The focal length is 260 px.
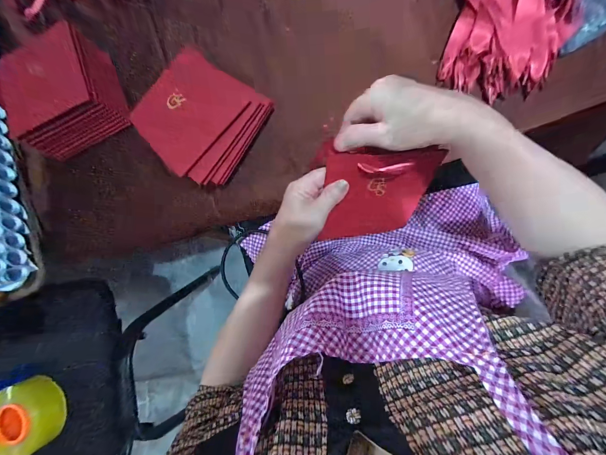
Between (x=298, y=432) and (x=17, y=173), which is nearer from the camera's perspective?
(x=298, y=432)

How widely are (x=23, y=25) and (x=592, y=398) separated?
88.9cm

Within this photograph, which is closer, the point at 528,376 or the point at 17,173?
the point at 528,376

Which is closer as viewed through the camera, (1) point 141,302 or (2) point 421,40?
(2) point 421,40

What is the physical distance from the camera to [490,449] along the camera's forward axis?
0.13 meters

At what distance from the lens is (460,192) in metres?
0.40

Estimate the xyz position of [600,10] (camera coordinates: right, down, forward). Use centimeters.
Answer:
(34.7, -25.3, 30.6)

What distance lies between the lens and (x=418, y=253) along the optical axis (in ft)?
1.19

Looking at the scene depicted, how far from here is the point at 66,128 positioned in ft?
1.75

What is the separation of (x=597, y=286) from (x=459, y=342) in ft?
0.43

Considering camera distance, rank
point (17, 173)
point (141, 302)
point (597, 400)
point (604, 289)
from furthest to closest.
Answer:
point (141, 302) > point (17, 173) > point (604, 289) > point (597, 400)

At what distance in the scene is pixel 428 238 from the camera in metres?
0.40

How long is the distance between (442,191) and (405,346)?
0.29m

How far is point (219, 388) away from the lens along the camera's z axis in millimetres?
306

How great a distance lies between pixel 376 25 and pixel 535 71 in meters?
0.23

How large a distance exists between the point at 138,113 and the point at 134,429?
24.88 inches

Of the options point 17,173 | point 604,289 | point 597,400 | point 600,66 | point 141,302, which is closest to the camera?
point 597,400

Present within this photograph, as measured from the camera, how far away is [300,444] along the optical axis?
169mm

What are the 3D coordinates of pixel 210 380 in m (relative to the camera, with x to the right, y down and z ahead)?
(-0.110, 0.182, 0.311)

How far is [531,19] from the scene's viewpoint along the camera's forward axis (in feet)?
1.04

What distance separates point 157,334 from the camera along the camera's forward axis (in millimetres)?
823

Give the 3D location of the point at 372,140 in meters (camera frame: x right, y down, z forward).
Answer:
(0.068, -0.085, 0.257)

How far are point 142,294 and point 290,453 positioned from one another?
0.81 m
